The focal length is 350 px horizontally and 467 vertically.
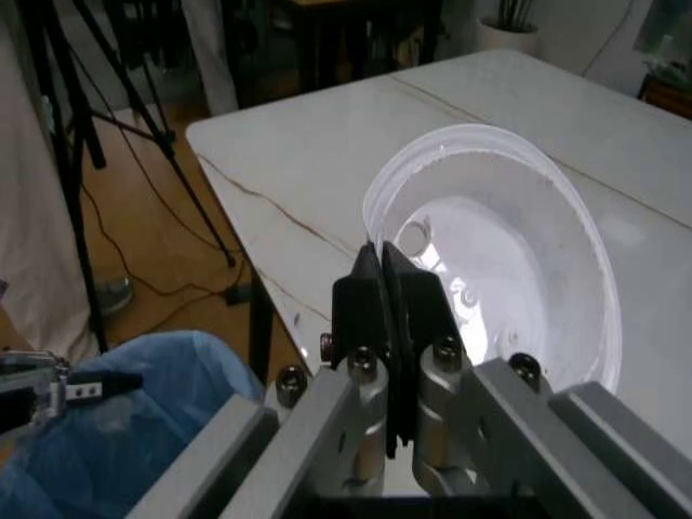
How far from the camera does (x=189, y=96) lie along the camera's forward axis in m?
2.561

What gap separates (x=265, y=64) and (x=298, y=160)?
288.2cm

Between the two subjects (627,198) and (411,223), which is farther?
(627,198)

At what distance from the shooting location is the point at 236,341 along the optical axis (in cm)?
130.9

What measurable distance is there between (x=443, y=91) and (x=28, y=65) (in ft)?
2.955

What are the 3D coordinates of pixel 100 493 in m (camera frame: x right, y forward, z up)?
(-0.239, 0.338, -0.169)

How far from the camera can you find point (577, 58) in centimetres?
214.9

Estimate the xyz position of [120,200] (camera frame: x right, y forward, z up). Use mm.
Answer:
(-1157, 1796, 242)

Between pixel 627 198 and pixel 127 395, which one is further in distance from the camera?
pixel 627 198

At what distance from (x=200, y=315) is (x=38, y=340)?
21.08 inches

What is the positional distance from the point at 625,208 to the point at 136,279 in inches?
63.53

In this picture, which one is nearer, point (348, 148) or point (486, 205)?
point (486, 205)

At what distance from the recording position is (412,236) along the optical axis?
0.163 metres

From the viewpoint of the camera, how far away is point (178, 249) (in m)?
1.602

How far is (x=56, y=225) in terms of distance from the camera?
2.785ft

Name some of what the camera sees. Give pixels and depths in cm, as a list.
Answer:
- white disc (508, 266): 15.6 cm

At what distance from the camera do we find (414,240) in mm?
163

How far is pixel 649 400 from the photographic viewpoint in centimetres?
28.1
